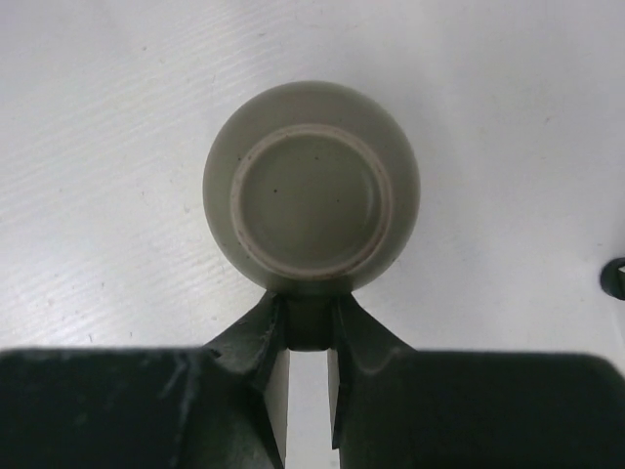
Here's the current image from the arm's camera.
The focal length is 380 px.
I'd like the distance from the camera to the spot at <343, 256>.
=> 0.098m.
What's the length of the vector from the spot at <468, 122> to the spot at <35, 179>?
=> 0.245m.
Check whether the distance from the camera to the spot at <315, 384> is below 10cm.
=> No.
